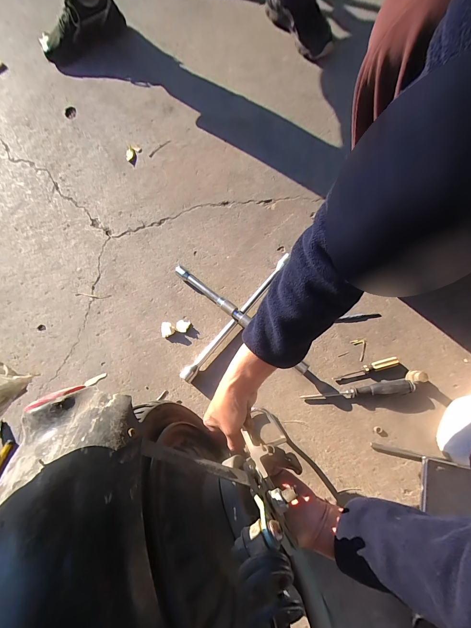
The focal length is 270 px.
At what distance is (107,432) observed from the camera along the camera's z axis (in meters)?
0.192

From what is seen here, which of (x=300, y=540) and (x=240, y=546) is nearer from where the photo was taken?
(x=240, y=546)

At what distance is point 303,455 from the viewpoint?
1.551 ft

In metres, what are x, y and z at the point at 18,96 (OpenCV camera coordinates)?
(-0.503, -0.497, 0.678)

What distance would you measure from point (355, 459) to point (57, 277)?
69.1 centimetres

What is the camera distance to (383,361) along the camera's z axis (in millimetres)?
495

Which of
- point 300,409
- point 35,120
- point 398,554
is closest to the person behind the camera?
point 398,554

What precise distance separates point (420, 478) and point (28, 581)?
54.6 centimetres

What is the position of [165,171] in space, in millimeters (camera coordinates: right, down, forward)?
(-155, -311, 634)

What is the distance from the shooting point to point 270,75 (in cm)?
68.3

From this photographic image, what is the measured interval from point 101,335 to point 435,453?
0.654 m

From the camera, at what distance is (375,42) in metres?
0.242

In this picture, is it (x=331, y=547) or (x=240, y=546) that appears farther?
(x=331, y=547)

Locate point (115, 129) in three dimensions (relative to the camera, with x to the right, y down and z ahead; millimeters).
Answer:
(-271, -411, 656)

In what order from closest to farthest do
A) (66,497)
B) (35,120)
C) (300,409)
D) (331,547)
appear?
(66,497) < (331,547) < (300,409) < (35,120)

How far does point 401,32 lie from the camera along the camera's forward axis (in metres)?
0.222

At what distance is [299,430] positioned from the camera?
1.594 feet

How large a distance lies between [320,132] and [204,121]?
0.262m

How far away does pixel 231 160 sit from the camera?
0.634 m

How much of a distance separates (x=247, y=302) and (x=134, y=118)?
50.8 centimetres

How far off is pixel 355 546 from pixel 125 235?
65.2 centimetres

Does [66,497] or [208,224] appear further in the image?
[208,224]

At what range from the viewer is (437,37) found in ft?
0.636
